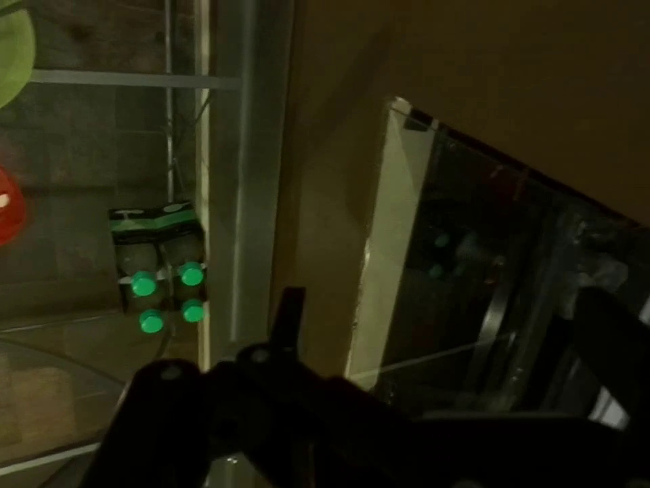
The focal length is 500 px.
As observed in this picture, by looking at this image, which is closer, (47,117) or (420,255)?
(420,255)

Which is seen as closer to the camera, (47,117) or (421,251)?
(421,251)

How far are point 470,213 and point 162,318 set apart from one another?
385mm

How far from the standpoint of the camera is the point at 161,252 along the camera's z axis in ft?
2.021

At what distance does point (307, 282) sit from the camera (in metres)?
0.743

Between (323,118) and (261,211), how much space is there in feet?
0.734

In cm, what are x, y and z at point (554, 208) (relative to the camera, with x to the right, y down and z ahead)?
(18.3, -2.8, 38.7)

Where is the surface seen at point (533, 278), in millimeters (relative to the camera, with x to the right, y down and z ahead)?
(183, 30, 426)

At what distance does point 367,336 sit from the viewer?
0.645m

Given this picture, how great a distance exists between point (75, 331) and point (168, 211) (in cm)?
113.5

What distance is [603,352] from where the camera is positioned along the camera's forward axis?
0.139m

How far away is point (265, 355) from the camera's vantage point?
11.6 cm

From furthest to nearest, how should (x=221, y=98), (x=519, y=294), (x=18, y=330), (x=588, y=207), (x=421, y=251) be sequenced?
(x=18, y=330) > (x=221, y=98) > (x=421, y=251) > (x=519, y=294) > (x=588, y=207)

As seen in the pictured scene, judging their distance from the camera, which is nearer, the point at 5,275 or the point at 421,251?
the point at 421,251

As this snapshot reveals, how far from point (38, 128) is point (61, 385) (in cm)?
85.8

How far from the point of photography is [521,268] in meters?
0.436

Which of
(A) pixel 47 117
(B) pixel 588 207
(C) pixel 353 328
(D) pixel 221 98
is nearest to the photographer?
(B) pixel 588 207

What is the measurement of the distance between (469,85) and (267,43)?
355 millimetres

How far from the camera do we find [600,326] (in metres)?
0.141

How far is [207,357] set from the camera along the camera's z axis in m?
0.990

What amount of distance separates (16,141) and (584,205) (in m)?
1.350

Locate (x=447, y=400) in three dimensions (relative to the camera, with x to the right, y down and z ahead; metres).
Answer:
(0.138, 0.176, 0.548)

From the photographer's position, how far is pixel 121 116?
1.341 m
